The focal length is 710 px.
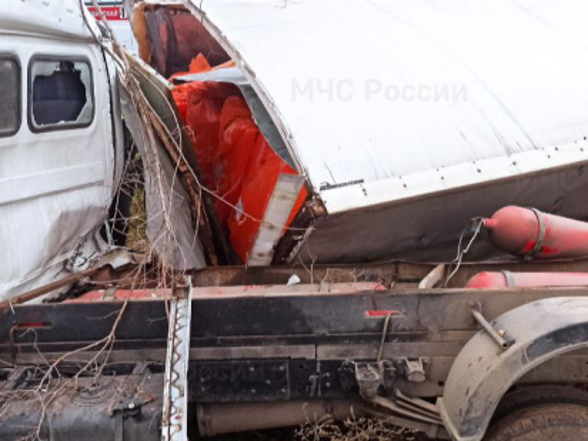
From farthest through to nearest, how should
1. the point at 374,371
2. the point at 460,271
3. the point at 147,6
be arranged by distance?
the point at 147,6
the point at 460,271
the point at 374,371

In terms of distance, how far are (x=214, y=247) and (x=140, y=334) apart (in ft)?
4.42

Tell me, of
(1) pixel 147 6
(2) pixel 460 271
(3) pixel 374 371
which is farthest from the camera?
(1) pixel 147 6

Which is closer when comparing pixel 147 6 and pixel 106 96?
pixel 106 96

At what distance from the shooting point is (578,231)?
142 inches

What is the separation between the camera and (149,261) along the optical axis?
12.1ft

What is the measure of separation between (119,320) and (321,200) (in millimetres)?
1042

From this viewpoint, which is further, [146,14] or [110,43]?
[146,14]

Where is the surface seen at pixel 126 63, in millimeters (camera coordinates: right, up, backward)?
(-912, 848, -3857)

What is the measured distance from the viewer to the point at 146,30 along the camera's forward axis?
5.22 meters

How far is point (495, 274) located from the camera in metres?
3.32

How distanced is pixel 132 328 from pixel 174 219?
1.05 metres

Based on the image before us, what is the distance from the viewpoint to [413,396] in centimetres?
310

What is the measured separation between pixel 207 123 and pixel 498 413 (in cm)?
256

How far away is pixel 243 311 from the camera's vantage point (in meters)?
3.06

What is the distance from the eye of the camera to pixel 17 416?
8.89ft

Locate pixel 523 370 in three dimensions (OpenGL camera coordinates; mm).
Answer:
(842, -560, -2724)

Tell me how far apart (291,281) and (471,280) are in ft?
2.85

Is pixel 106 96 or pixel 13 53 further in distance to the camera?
pixel 106 96

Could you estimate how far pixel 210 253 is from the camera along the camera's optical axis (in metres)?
4.40

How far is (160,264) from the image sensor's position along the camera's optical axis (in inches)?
139

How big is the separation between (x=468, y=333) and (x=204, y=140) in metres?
2.25

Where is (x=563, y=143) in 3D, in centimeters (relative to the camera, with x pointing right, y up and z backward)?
(129, 36, -366)
